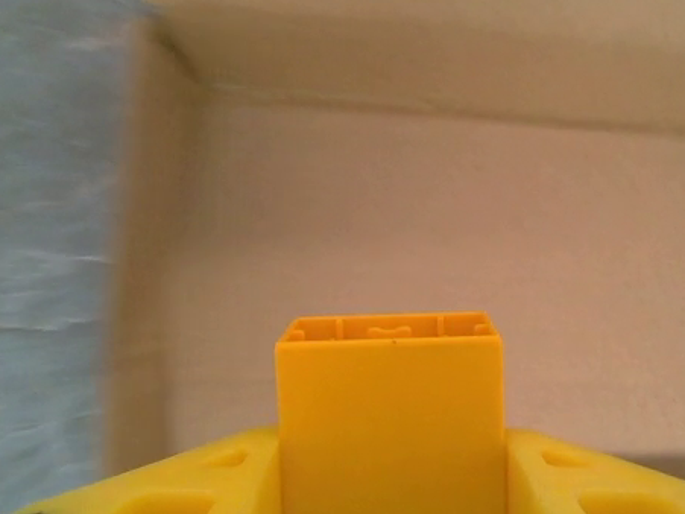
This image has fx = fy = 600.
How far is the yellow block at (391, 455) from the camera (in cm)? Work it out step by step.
Physical size ≈ 3.1 cm
Endpoints: (281, 459), (504, 451)
Size in the image = √((504 − 281)² + (459 − 451)²) = 223 px
Depth = focal length × physical size ÷ size in the image = 600 × 3.1 ÷ 223 = 8.3 cm
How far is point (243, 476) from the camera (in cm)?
7.3
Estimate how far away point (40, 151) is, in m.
0.21
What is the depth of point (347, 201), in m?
0.23
